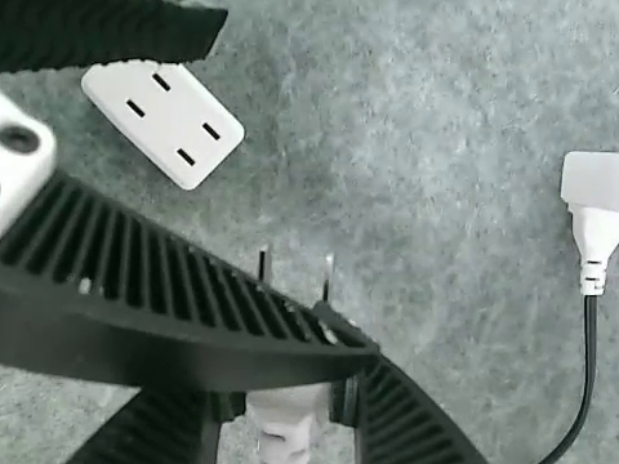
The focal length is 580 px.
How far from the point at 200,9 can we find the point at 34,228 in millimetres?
79

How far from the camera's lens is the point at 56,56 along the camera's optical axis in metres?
0.128

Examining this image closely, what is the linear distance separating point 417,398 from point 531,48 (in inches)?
7.05

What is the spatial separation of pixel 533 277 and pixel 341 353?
0.578 ft

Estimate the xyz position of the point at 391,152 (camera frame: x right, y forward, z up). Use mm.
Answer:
(32, 229, 31)

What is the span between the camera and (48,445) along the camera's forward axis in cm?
22.6

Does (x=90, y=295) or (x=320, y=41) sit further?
(x=320, y=41)

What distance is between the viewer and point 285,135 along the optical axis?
222 millimetres

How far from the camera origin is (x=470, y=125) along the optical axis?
0.768 ft

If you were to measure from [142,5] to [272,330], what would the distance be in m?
0.081

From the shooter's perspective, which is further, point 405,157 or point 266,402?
point 405,157

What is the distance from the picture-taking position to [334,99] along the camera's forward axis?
0.223m

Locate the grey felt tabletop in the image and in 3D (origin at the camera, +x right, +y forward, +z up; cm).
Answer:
(453, 66), at (5.6, 22.9, 6.5)

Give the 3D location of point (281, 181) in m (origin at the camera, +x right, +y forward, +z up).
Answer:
(-0.011, 0.225, 0.020)

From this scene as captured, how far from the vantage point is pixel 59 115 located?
0.689 ft

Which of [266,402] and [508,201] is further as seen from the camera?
[508,201]

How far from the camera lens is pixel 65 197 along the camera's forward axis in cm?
8.4

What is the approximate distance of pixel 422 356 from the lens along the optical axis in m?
0.245

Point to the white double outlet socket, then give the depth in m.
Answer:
(163,124), 0.197 m

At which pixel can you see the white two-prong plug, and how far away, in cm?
(286,420), 12.2 cm
